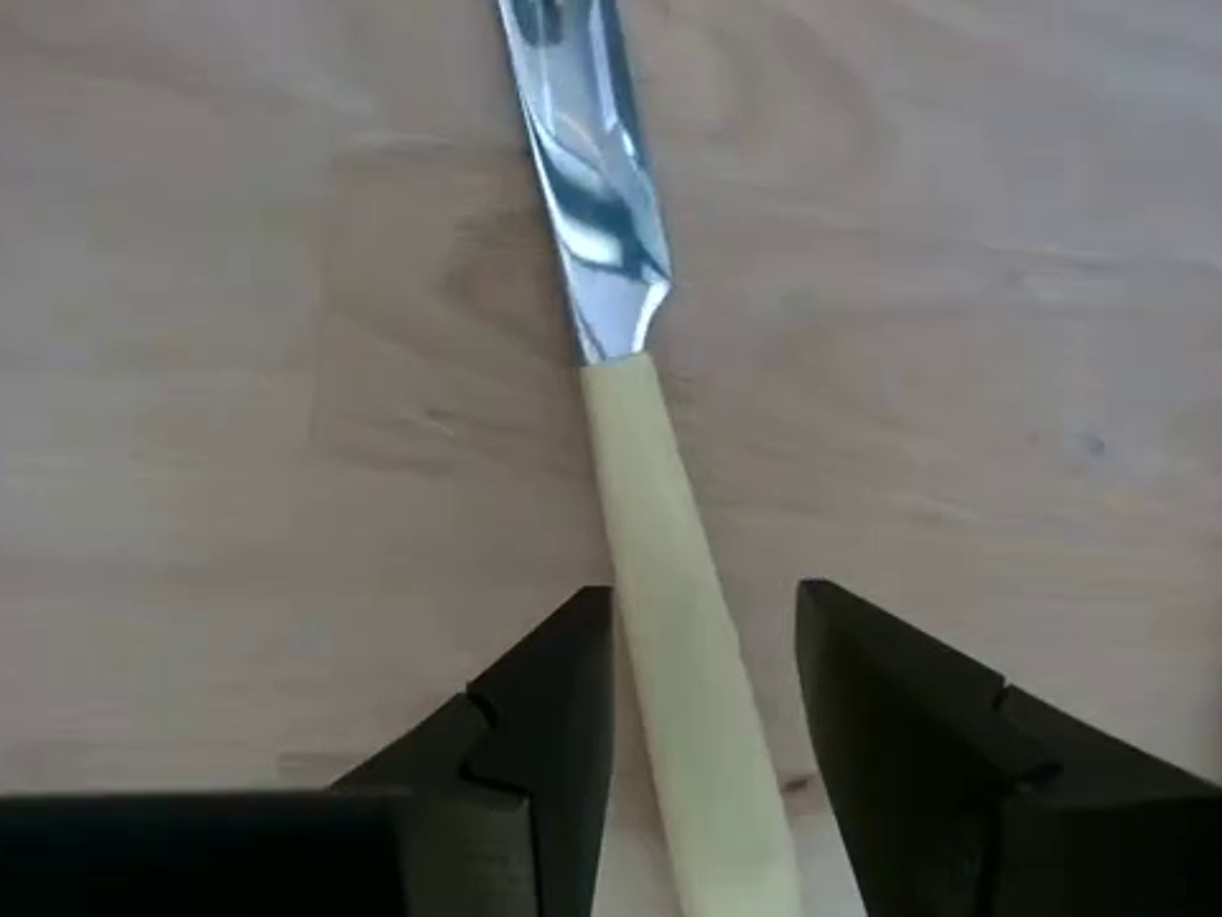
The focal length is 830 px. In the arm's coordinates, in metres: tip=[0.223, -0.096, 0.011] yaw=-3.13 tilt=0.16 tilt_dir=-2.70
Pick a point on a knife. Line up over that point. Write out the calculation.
Knife: pixel (630, 406)
Spot straight below the gripper: (675, 565)
Offset right in the picture: about -0.006 m
Offset up in the picture: about 0.024 m
Picture right, in the arm's axes = (cos(yaw), sin(yaw)) = (cos(-3.13), sin(-3.13)) = (-1.000, -0.012)
Picture up, in the arm's axes = (-sin(yaw), cos(yaw)) = (0.012, -1.000)
Move = offset right * picture right + offset up * picture up = -0.006 * (-1.000, -0.012) + 0.024 * (0.012, -1.000) = (0.006, -0.024) m
Target = tip + move = (0.223, -0.096) + (0.006, -0.024) = (0.229, -0.120) m
Distance to move = sqrt(0.006^2 + (-0.024)^2) = 0.025 m
Lined up before the move (within 0.02 m)? 0.025 >= 0.02, so no
